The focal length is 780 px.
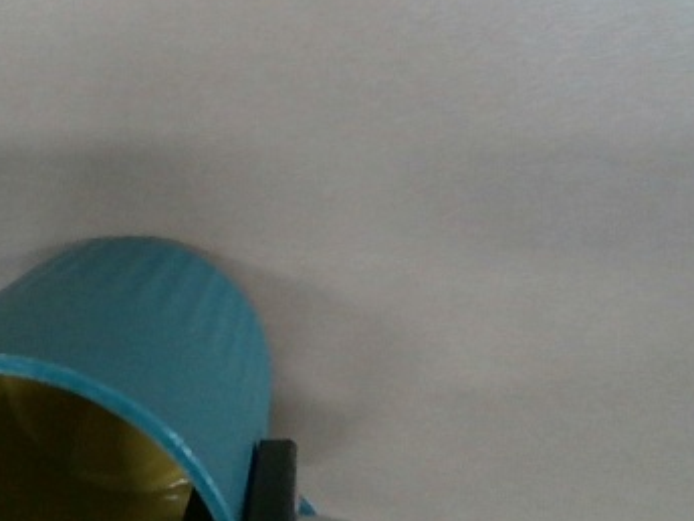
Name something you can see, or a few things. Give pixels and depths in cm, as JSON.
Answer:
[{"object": "cup", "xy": [85, 386], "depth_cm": 11.7}]

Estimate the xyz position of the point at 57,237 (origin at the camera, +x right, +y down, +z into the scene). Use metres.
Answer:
(-0.076, -0.006, 0.201)

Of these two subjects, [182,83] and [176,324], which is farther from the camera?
[182,83]

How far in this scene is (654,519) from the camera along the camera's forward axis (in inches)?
8.90

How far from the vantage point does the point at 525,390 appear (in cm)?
21.7

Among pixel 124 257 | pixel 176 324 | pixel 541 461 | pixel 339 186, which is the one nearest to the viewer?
pixel 176 324

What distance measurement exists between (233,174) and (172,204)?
1.8cm

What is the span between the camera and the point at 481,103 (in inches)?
7.77

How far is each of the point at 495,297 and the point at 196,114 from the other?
91 millimetres

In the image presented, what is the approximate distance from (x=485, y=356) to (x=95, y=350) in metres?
0.117

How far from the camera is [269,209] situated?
20.0 cm

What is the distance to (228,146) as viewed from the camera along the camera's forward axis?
7.71 inches

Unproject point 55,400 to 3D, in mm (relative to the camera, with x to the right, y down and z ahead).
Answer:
(-76, 36, 202)

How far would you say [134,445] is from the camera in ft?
0.675

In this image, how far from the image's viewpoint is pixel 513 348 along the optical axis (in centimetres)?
21.4

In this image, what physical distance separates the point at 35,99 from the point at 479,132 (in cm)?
11.4

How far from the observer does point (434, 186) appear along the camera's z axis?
20.2 centimetres

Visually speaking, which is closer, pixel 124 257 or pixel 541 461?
pixel 124 257
